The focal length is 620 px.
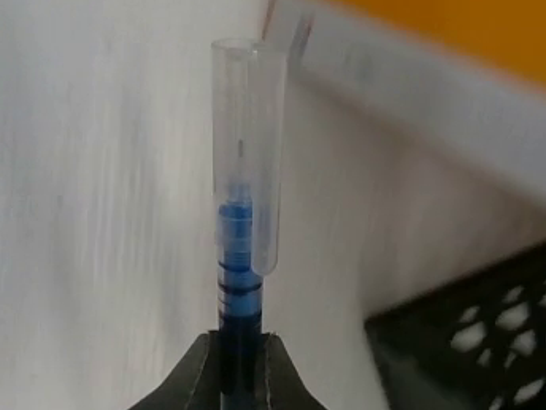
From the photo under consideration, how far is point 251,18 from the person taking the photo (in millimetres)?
247

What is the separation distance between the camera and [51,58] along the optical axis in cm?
23.0

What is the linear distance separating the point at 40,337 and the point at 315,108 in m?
0.141

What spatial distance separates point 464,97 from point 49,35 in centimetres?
14.5

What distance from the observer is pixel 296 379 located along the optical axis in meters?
0.110

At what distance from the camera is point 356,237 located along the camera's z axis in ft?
0.876

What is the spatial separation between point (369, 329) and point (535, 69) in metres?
0.128

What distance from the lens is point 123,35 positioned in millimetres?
236

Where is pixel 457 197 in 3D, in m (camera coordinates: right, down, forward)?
(0.082, -0.003, 0.278)

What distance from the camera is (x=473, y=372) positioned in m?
0.203

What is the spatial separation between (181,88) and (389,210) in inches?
3.95

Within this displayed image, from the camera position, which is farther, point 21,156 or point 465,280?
point 465,280

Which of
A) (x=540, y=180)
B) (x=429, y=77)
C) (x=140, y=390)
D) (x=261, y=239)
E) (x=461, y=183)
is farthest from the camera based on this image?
(x=461, y=183)

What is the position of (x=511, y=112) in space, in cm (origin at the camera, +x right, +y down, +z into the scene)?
(6.6, -2.5, 17.6)

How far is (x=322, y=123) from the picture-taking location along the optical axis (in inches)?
10.18

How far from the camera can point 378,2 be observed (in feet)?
0.721

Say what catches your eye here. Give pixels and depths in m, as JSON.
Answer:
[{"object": "blue pen", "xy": [240, 272], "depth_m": 0.129}]
